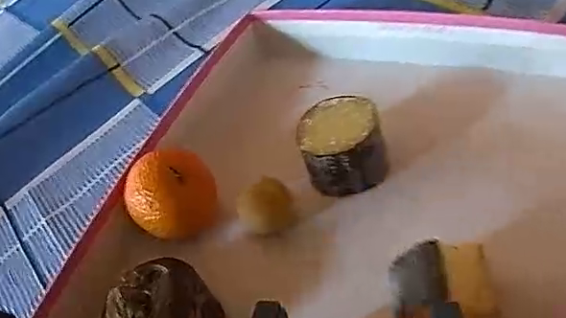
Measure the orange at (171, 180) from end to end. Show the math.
True size ≈ 3.8 cm
Edges: (171, 148), (171, 238)
Apparent size = 238 - 148 = 90 px
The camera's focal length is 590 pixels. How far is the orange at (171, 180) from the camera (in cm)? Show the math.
Distance = focal length · true size / apparent size = 590 · 3.8 / 90 = 24.9 cm
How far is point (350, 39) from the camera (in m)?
0.307
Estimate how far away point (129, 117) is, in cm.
33.1
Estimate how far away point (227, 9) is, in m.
0.390
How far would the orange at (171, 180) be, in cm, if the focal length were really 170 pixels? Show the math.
Distance = focal length · true size / apparent size = 170 · 3.8 / 90 = 7.2 cm
